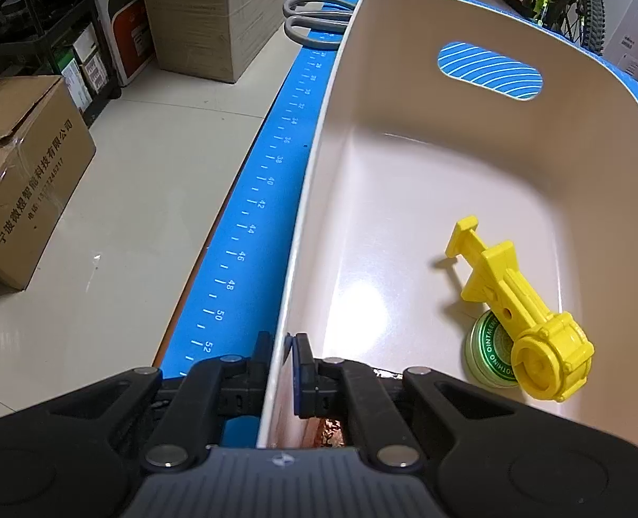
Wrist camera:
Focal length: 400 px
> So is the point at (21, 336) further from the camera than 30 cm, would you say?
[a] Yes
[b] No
[a]
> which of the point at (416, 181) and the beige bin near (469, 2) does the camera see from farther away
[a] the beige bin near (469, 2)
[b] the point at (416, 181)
[b]
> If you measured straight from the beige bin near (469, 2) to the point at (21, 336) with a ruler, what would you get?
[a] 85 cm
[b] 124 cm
[a]
